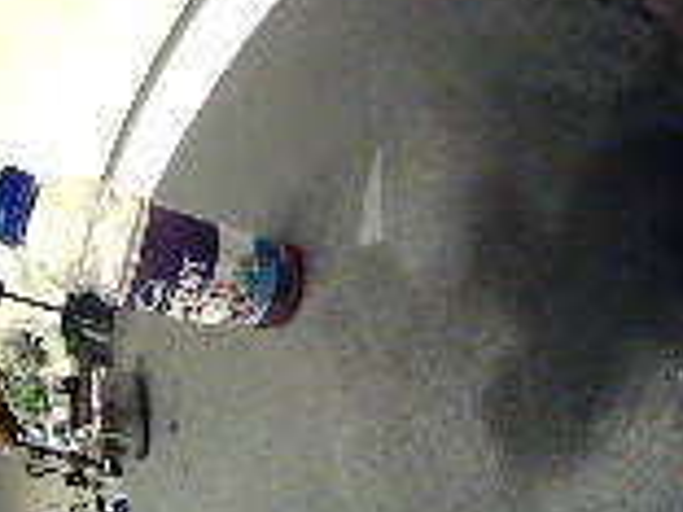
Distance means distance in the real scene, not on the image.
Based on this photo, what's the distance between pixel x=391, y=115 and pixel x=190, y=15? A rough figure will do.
about 26 inches
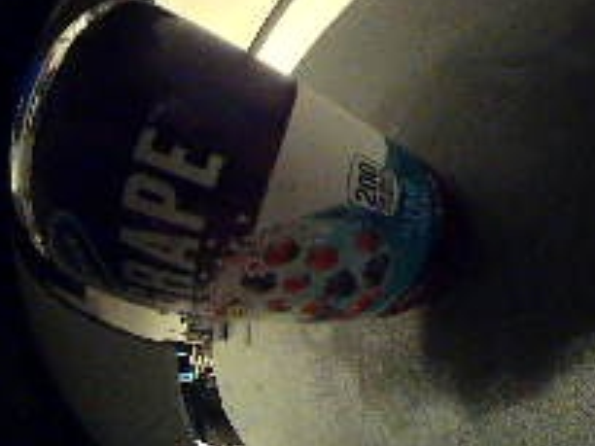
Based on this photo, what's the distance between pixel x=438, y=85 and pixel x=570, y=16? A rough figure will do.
about 3 inches
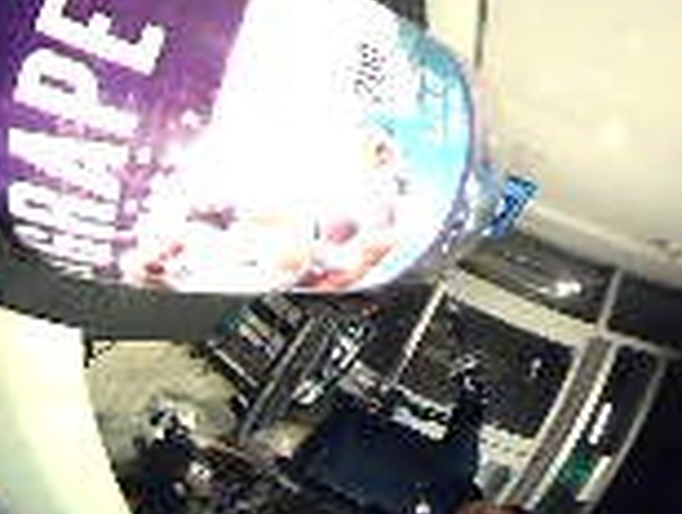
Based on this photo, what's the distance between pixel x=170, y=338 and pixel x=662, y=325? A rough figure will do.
about 138 inches
